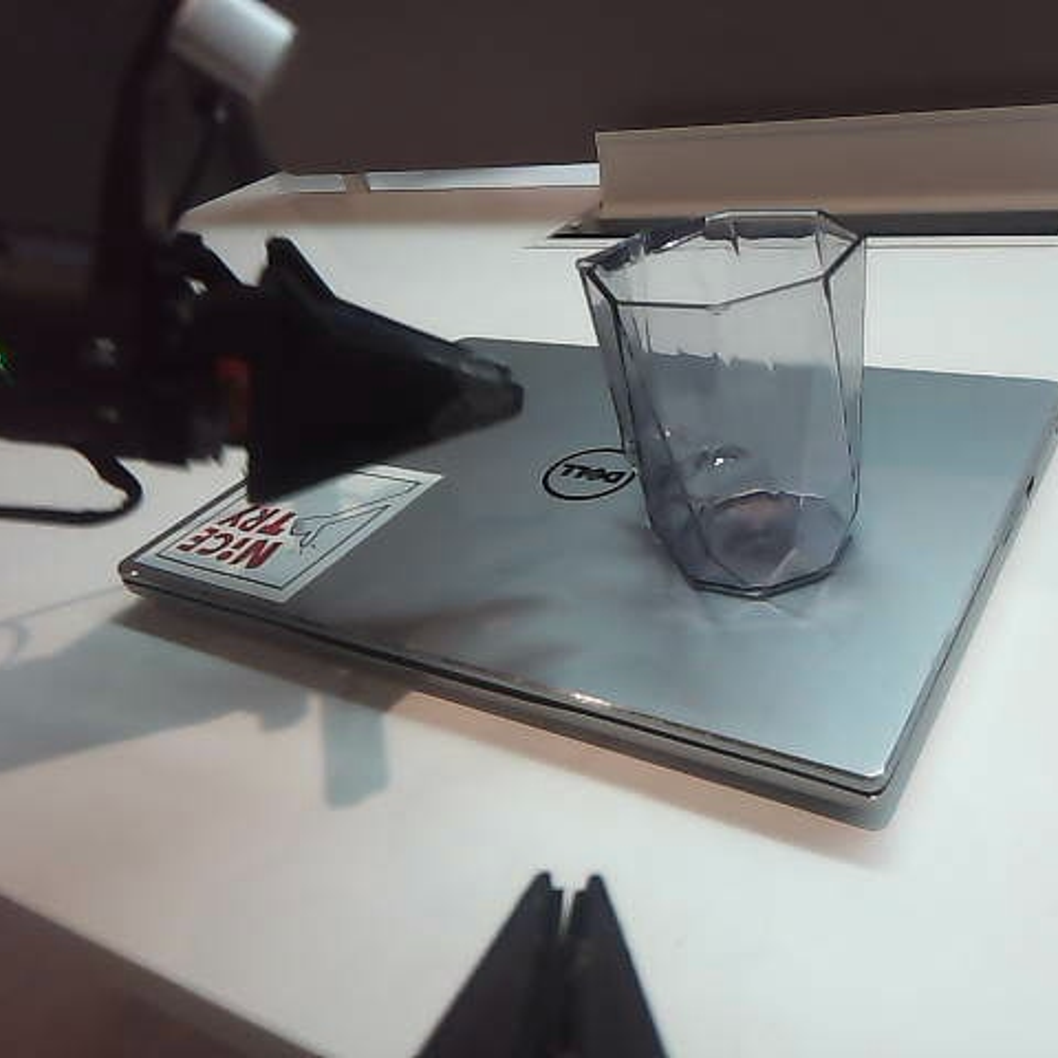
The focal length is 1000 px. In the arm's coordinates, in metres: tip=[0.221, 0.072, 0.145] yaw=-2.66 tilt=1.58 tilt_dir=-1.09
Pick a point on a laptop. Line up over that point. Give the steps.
Laptop: pixel (492, 563)
Where the gripper would land: below the image
Gap right in the image ≈ -0.075 m
Gap up in the image ≈ 0.240 m
Image right, in the arm's axes = (cos(yaw), sin(yaw)) = (cos(-2.66), sin(-2.66)) = (-0.886, -0.463)
Image up, in the arm's axes = (-sin(yaw), cos(yaw)) = (0.463, -0.886)
Move = gap right × image right + gap up × image up = -0.075 × (-0.886, -0.463) + 0.240 × (0.463, -0.886) = (0.178, -0.178) m
Target = tip + move = (0.221, 0.072) + (0.178, -0.178) = (0.399, -0.106) m
Distance to move = √(0.178² + (-0.178)²) = 0.252 m
Lined up to begin with (within 0.02 m)? 0.252 ≥ 0.02, so no
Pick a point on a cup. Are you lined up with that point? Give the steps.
Cup: pixel (728, 314)
Where the gripper would land: below the image
Gap right in the image ≈ 0.019 m
Gap up in the image ≈ 0.196 m
Image right, in the arm's axes = (cos(yaw), sin(yaw)) = (cos(-2.66), sin(-2.66)) = (-0.886, -0.463)
Image up, in the arm's axes = (-sin(yaw), cos(yaw)) = (0.463, -0.886)
Move = gap right × image right + gap up × image up = 0.019 × (-0.886, -0.463) + 0.196 × (0.463, -0.886) = (0.074, -0.182) m
Target = tip + move = (0.221, 0.072) + (0.074, -0.182) = (0.295, -0.110) m
Distance to move = √(0.074² + (-0.182)²) = 0.196 m
Lined up (within 0.02 m)? 0.196 ≥ 0.02, so no
